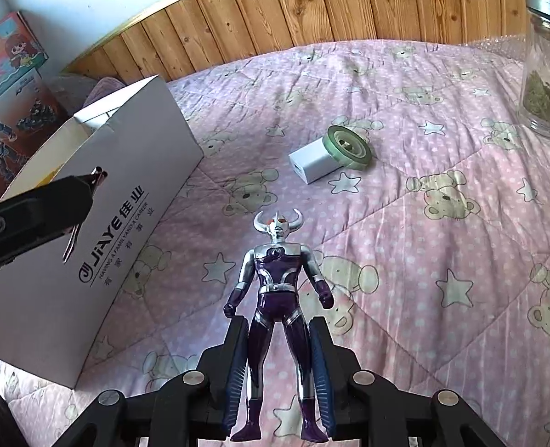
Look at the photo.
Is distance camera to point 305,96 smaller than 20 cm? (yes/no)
No.
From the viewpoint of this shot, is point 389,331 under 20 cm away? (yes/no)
Yes.
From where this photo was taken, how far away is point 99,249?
Around 21.4 cm.
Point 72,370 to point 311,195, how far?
Around 27.2 cm.
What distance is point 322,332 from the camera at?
Around 10.3 cm.
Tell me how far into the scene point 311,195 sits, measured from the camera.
Around 24.1 cm.
